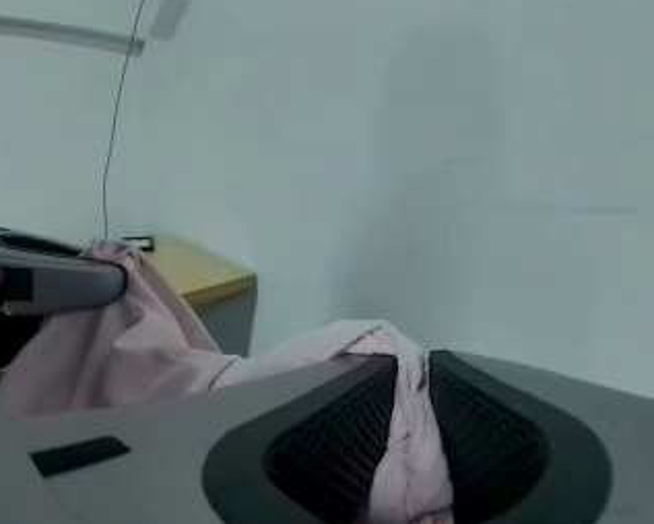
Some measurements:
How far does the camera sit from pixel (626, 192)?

I'd estimate 27.5 centimetres.

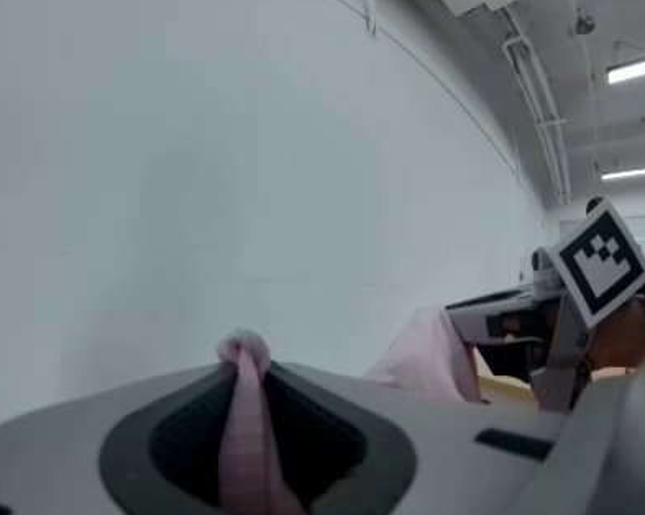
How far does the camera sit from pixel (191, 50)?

I'd estimate 40.5 centimetres.

